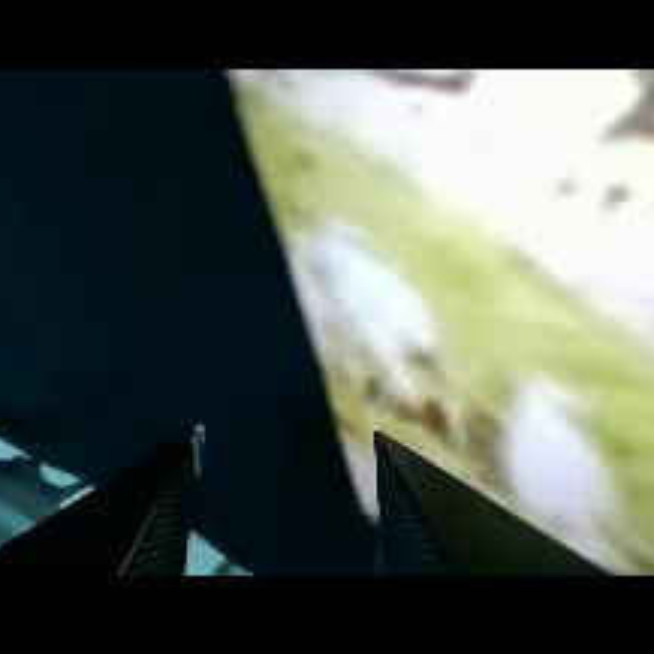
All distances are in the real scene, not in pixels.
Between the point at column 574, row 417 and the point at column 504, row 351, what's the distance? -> Roughly 0.024 metres in a straight line.
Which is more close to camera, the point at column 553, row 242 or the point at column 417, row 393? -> Closer: the point at column 553, row 242
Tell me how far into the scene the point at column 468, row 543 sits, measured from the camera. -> Close to 0.131 metres.
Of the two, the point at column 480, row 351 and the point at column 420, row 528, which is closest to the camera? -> The closer one is the point at column 420, row 528.
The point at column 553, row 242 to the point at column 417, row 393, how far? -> It's about 0.068 metres.
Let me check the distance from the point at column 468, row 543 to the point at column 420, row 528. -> ~0.023 metres
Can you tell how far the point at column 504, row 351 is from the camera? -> Somewhere near 0.182 metres.
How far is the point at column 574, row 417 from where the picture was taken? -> That's 0.179 metres.
